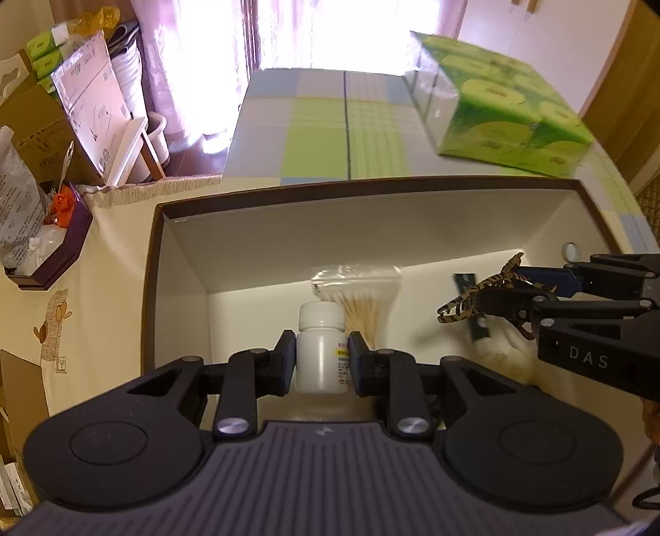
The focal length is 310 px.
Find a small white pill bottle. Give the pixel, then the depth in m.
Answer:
(321,351), 0.127 m

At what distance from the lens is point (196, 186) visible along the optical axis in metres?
0.654

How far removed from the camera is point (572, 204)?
0.218m

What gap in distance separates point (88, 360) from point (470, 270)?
661mm

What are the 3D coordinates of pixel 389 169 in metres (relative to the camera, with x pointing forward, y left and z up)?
(0.355, -0.077, 0.115)

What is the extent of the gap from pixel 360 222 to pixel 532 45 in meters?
0.929

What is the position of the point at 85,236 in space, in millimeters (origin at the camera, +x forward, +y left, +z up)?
(586, 593, 68)

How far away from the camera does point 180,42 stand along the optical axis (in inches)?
37.03

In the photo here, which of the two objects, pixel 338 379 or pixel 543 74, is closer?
pixel 338 379

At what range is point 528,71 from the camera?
1.258 feet

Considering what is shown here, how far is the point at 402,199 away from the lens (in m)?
0.192

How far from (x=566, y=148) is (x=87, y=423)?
532mm

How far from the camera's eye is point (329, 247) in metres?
0.224

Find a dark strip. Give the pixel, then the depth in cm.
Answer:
[479, 328], 24.6 cm

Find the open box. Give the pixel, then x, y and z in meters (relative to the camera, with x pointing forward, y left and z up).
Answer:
(371, 188), at (0.179, -0.028, 0.045)

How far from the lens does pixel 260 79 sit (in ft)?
1.434

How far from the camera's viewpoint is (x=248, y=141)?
36.2 centimetres

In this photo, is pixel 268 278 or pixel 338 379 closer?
pixel 338 379

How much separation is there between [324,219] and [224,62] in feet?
4.277

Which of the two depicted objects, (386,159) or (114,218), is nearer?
(386,159)
